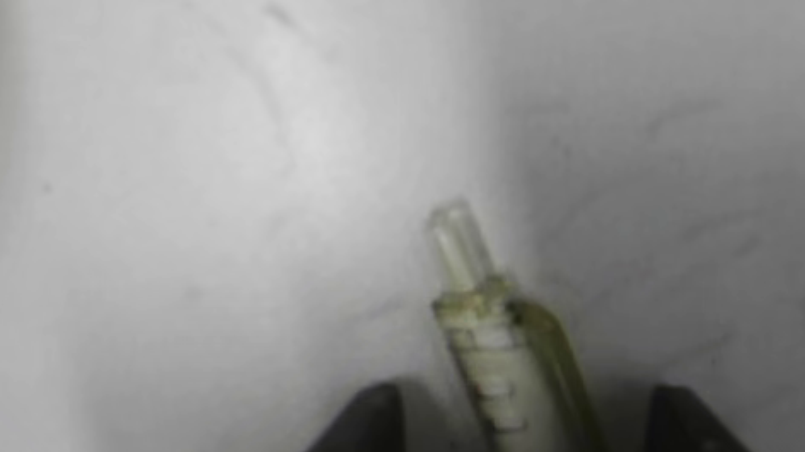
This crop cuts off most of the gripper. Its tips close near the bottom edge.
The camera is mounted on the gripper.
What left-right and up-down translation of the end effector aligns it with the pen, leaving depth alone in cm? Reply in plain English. Move the gripper 0.1 cm to the right and 0.5 cm up.
